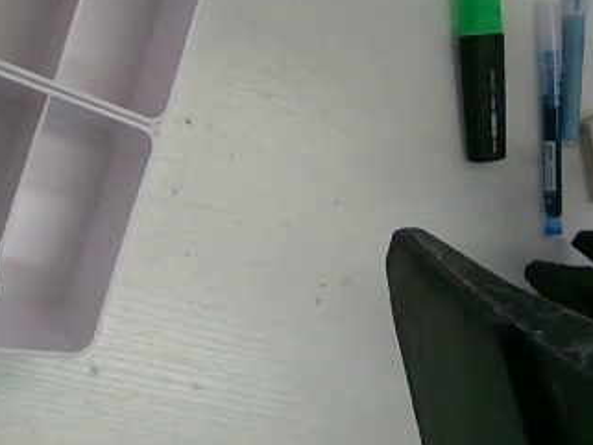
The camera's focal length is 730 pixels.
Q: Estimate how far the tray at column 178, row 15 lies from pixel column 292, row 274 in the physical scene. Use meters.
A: About 0.155 m, straight-line.
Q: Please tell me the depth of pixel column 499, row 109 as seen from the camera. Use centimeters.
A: I'd say 42.8 cm.
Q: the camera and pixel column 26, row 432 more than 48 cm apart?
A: No
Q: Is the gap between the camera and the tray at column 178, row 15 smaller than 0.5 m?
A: Yes
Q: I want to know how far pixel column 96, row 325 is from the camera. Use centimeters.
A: Depth: 28.2 cm.
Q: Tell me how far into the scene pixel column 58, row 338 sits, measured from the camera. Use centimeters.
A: Pixel column 58, row 338 sits about 29.1 cm away.
